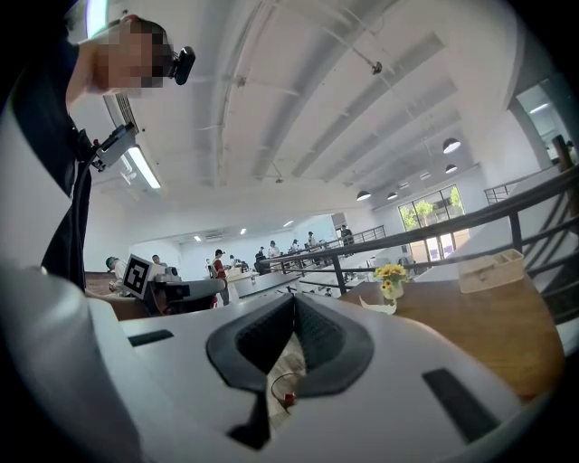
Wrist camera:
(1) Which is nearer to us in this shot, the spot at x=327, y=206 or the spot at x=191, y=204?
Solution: spot at x=191, y=204
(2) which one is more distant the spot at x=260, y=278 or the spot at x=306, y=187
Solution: spot at x=306, y=187
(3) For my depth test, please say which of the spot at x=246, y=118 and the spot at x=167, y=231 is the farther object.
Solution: spot at x=167, y=231
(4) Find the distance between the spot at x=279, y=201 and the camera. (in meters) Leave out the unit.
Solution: 4.91
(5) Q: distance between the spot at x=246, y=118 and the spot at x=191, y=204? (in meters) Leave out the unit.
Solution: 2.82
